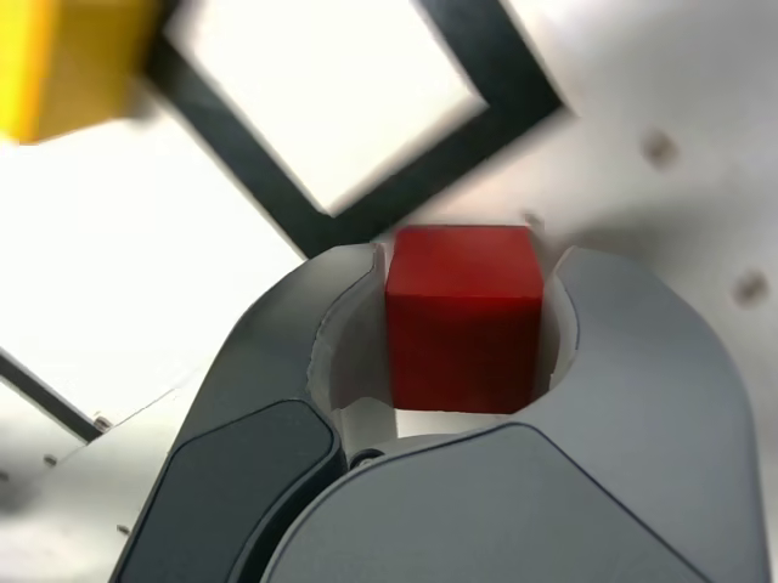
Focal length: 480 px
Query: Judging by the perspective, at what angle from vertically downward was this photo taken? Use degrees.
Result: 33 deg.
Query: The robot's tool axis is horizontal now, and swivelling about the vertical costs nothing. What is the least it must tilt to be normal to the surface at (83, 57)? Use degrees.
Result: 0 deg.
